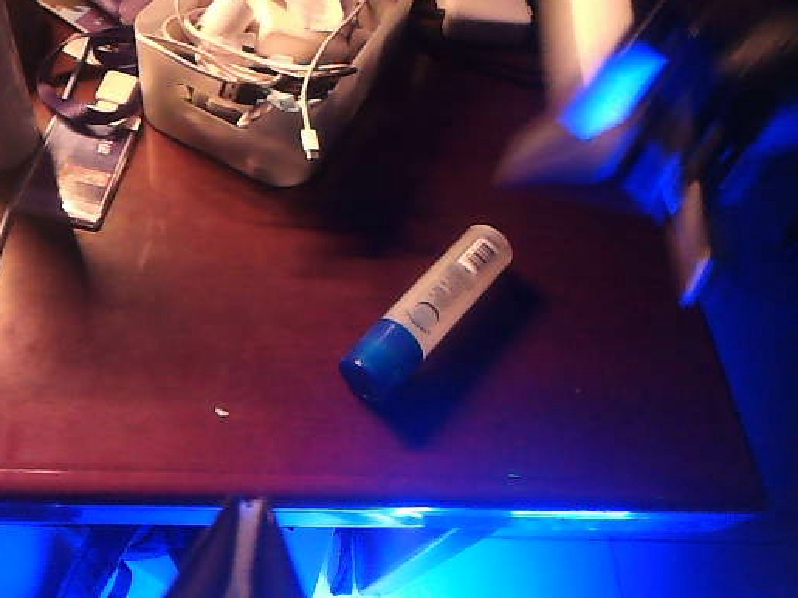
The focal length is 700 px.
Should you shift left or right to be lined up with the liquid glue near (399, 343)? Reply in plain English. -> I'd say right.
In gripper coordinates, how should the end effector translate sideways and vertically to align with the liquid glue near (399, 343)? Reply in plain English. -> Go 57 mm right and 194 mm down.
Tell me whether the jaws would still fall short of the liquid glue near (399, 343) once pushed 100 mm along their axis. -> yes
